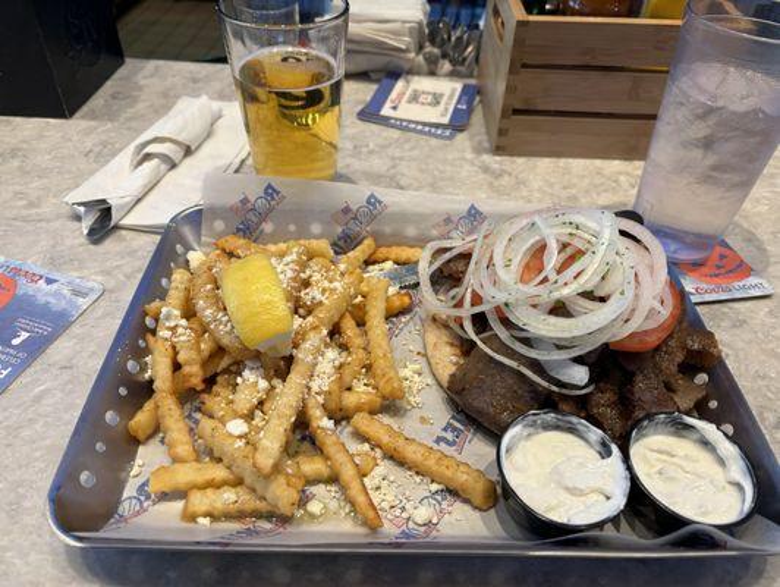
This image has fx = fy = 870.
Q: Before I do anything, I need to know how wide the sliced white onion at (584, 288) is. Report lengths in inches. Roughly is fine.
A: About 5 inches
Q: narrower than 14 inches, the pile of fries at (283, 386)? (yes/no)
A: Yes
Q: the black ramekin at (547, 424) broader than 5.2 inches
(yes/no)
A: No
